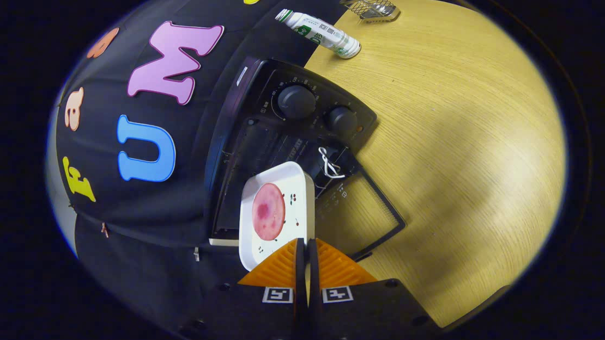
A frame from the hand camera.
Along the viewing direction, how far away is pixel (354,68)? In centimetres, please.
29.9
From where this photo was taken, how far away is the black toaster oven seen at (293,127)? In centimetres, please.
18.6
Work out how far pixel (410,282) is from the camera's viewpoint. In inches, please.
6.0
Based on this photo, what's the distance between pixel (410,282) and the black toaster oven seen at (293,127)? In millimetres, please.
266
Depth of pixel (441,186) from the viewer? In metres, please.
0.157
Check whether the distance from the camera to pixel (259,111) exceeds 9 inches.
no
